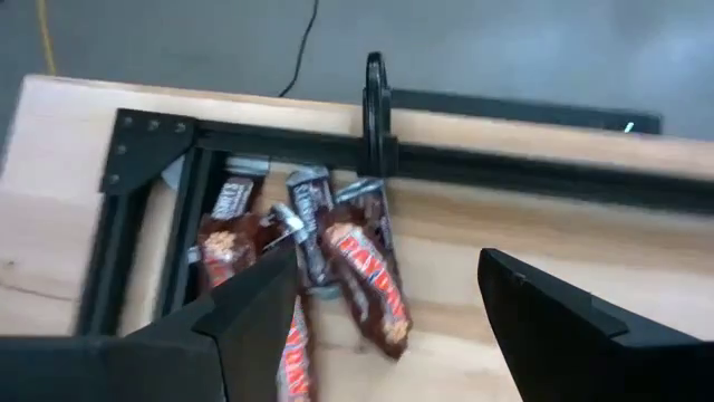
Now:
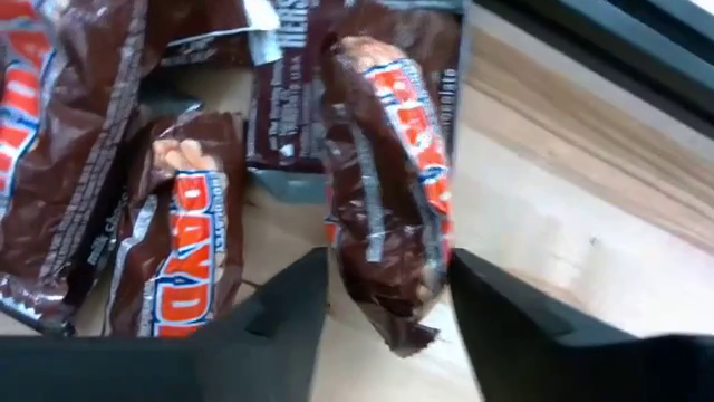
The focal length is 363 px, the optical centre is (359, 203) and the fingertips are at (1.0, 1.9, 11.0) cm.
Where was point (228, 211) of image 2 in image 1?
[303, 312]
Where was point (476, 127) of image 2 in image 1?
[411, 235]
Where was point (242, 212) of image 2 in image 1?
[308, 311]
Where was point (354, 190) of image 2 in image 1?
[349, 289]
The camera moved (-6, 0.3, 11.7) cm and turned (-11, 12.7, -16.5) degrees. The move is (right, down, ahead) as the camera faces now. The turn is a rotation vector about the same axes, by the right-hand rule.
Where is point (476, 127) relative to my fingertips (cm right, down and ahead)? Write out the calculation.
Same point in image 1: (411, 235)
Lens distortion: small
Corrected for the turn = (411, 235) rotated by (11, -12.7, 16.5) degrees = (330, 168)
Shift in x = 330 - 476 = -146 px
Pixels from centre = 330 - 359 = -29 px
Depth = (focal length * move right - pixels from centre * move ahead) / shift = (363 * (-6) - (-29) * 11.7) / (-146) = (-2178 - (-339.3)) / (-146) = -1838.7 / (-146) = 12.6 cm
Right of the camera = (x - centre x) * depth / focal length = (476 - 359) * 12.6 / 363 = 4.1 cm
Down from the camera = (y - centre y) * depth / focal length = (127 - 203) * 12.6 / 363 = -2.6 cm
From the fingertips = (right, down, depth) - fingertips = (4.1, -2.6, 12.6) - (1.0, 1.9, 11.0) = (3.1, -4.5, 1.6) cm
If I closed now, would that point be between the fingertips? no
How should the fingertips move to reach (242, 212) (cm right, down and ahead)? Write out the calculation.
Same point in image 1: (308, 311)
Lens distortion: small
Corrected for the turn = (308, 311) rotated by (11, -12.7, 16.5) degrees = (206, 213)
Shift in x = 206 - 242 = -36 px
Pixels from centre = 206 - 359 = -153 px
Depth = (focal length * move right - pixels from centre * move ahead) / shift = (363 * (-6) - (-153) * 11.7) / (-36) = (-2178 - (-1790.1)) / (-36) = -387.9 / (-36) = 10.8 cm
Right of the camera = (x - centre x) * depth / focal length = (242 - 359) * 10.8 / 363 = -3.5 cm
Down from the camera = (y - centre y) * depth / focal length = (212 - 203) * 10.8 / 363 = 0.3 cm
From the fingertips = (right, down, depth) - fingertips = (-3.5, 0.3, 10.8) - (1.0, 1.9, 11.0) = (-4.5, -1.6, -0.2) cm
If I closed now, would that point be between the fingertips? maybe
